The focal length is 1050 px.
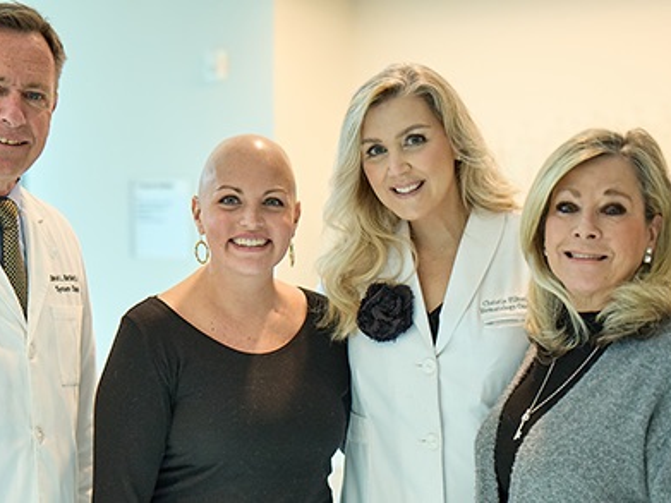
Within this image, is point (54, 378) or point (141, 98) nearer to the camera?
point (54, 378)

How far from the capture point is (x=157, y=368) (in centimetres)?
181

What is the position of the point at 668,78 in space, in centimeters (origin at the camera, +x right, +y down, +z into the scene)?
(139, -72, 451)

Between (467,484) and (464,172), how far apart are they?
24.7 inches

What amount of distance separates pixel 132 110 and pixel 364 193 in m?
2.97

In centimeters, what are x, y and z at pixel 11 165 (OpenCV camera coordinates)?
(-59, -16, 187)

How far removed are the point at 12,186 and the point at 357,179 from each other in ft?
2.29

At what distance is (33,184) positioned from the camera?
531 cm

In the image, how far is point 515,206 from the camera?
2.22 metres

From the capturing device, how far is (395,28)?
514cm

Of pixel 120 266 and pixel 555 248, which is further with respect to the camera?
pixel 120 266

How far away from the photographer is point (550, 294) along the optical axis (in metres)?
1.95

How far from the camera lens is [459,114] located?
2.14m

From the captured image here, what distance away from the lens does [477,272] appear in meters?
2.10

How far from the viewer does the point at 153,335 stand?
1.83m

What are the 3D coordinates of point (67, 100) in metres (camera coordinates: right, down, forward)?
(-1.33, -0.75, 5.14)

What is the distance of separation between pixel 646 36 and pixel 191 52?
1986 millimetres

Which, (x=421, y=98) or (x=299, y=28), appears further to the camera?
(x=299, y=28)

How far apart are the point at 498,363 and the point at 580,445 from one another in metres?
0.37

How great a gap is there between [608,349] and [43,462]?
1.01 m

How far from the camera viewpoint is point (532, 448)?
1.78m
